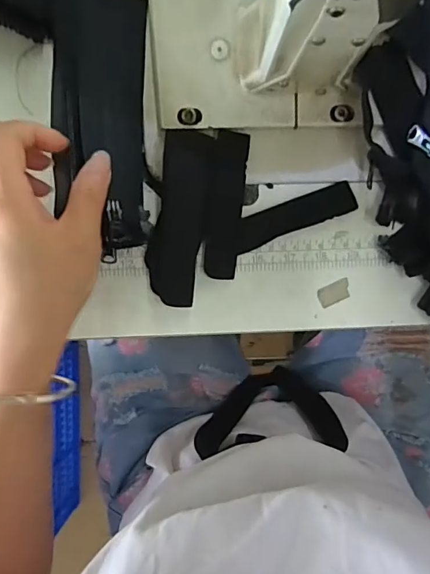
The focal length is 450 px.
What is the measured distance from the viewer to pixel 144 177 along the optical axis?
37.6 centimetres

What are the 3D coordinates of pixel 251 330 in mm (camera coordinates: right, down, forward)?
(31, 37, 367)

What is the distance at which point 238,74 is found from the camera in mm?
349

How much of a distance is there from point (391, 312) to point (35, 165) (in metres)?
0.28

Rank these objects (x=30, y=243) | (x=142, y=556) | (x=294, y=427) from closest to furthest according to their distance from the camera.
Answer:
1. (x=142, y=556)
2. (x=30, y=243)
3. (x=294, y=427)

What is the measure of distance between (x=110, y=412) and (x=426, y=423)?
0.38 metres

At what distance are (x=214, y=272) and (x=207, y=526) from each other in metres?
0.19

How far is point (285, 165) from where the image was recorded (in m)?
0.37

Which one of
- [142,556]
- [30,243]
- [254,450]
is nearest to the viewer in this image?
[142,556]

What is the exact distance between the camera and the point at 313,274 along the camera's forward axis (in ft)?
1.19

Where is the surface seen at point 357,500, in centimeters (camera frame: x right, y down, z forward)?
(8.9, 13.3, 26.4)

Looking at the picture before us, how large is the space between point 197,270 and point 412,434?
13.22 inches

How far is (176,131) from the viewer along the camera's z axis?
34.8cm

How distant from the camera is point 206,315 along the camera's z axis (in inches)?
14.36

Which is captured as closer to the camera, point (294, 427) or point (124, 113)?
point (124, 113)

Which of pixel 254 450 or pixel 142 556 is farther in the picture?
pixel 254 450

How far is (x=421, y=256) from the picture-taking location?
0.35m

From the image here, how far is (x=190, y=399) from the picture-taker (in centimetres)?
53.4

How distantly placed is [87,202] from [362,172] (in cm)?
20.8

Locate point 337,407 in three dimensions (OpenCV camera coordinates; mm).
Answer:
(134, 132, 473)

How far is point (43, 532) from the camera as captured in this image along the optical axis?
33.5 cm

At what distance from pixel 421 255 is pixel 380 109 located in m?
0.11

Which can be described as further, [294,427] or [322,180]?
[294,427]
